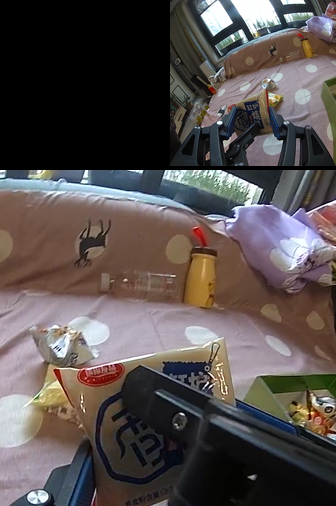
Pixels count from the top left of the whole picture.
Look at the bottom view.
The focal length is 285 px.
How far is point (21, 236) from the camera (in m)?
0.490
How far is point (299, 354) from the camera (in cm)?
59.7
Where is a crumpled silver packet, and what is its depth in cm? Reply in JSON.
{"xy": [62, 345], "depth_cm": 33.2}
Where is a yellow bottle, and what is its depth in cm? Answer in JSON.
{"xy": [201, 278], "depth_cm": 61.3}
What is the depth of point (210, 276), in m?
0.614
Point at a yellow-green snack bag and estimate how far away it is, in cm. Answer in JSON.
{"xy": [53, 401], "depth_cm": 28.1}
